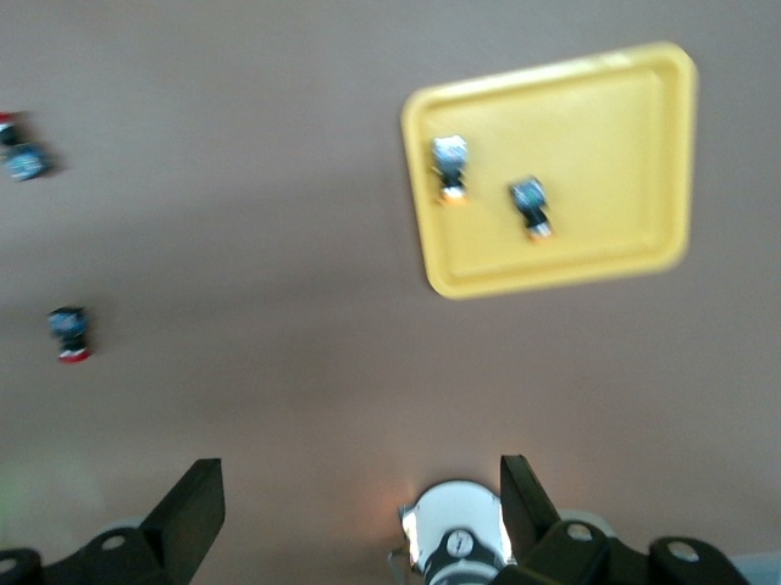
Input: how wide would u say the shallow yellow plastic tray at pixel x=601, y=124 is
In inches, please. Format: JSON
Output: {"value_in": 13.4}
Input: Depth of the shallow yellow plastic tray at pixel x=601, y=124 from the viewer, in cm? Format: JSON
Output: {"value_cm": 57.7}
